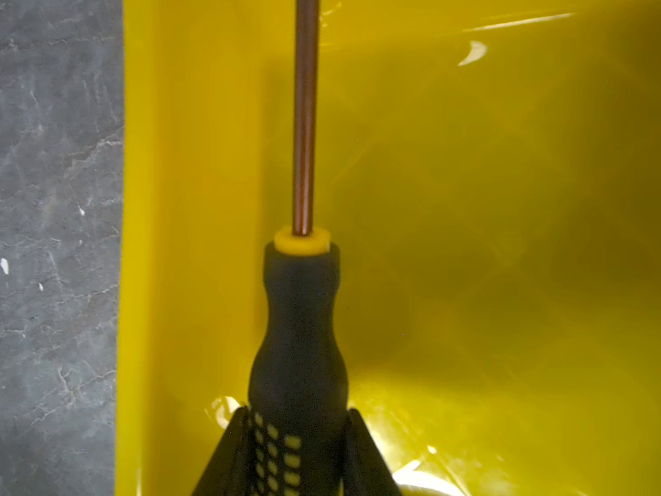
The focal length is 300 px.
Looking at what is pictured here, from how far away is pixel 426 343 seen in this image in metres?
0.131

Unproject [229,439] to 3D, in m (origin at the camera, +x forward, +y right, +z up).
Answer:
(0.075, -0.026, -0.046)

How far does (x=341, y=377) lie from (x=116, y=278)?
0.151 meters

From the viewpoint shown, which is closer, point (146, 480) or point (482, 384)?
point (146, 480)

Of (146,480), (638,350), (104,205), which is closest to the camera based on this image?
(146,480)

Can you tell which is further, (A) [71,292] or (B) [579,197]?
(A) [71,292]

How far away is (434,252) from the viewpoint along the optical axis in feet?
0.425

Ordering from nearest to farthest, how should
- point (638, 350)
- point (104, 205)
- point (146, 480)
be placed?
point (146, 480), point (638, 350), point (104, 205)

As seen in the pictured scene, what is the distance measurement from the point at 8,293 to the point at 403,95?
0.252 meters

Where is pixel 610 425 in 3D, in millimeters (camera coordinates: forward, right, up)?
(119, 100, -60)

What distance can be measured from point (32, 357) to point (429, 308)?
0.757ft

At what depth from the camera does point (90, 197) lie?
16.1cm

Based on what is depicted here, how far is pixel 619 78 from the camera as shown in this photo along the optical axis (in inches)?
4.68

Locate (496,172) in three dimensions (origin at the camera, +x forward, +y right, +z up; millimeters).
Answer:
(126, 65, 28)

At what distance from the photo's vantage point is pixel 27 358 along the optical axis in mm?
169

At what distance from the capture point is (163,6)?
0.233 feet

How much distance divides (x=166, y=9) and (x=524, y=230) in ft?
0.446

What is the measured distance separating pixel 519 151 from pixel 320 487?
0.417ft

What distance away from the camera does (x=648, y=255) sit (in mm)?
118

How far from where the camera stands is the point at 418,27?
0.417ft

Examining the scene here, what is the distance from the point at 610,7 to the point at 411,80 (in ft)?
0.225

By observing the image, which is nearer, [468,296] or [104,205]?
[468,296]

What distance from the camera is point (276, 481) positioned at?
0.226 feet
